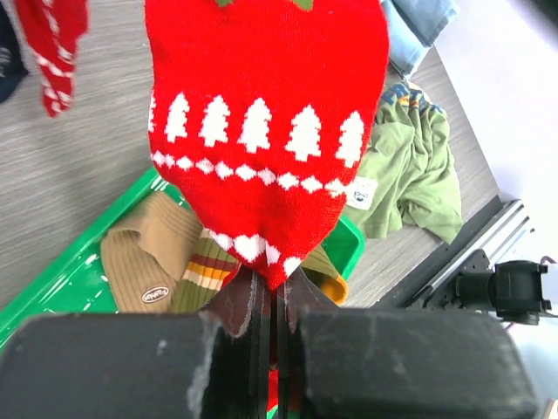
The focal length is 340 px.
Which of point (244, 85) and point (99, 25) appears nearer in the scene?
point (244, 85)

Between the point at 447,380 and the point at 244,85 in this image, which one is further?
the point at 244,85

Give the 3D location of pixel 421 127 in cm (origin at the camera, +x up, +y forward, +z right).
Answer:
(13.0, 53.0, 22.0)

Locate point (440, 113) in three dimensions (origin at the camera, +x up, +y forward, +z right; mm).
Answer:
(155, 542, 256)

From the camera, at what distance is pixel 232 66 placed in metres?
0.097

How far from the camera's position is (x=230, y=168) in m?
0.100

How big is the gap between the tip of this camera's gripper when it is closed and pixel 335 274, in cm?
24.1

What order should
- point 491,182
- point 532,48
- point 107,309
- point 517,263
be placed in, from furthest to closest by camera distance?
point 491,182 > point 532,48 > point 517,263 > point 107,309

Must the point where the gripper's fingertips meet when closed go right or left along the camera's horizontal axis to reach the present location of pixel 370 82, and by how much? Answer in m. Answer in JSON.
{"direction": "right", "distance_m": 0.028}

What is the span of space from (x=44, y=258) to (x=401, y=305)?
47.8 cm

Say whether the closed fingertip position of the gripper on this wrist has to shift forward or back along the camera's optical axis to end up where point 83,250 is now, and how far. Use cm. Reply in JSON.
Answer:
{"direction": "forward", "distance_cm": 13.3}

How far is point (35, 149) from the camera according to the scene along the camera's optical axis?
1.082 ft

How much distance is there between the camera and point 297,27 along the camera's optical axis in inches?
3.63

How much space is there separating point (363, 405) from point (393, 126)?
52.6 cm

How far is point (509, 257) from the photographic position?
694 mm

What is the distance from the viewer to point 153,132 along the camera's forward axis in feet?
0.344

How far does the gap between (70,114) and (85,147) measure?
0.037 metres

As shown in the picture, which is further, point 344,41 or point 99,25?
point 99,25

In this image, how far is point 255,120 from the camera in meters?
0.096

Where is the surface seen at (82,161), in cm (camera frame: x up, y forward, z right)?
(5.1, 34.8, -20.2)

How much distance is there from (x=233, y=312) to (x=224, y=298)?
0.011 meters

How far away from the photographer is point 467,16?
0.669 m

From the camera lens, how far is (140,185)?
31.2 cm

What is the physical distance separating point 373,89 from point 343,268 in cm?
33.7

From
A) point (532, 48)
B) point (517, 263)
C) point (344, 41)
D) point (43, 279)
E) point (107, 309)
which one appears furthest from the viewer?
point (532, 48)

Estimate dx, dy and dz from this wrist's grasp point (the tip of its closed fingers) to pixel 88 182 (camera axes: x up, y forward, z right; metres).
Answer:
(0.047, 0.198, -0.192)

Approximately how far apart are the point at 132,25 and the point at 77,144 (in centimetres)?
16.3
